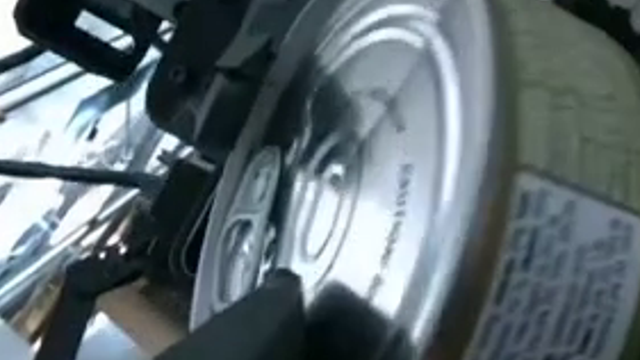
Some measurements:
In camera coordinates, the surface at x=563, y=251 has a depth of 3.2 inches.
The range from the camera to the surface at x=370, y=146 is 4.1 inches.
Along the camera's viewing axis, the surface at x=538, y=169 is 3.2 inches out.
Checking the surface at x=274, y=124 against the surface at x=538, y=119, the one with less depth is the surface at x=538, y=119.
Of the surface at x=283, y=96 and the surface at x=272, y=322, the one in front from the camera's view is the surface at x=272, y=322.
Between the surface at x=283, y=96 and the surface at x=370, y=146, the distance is 1.5 inches.
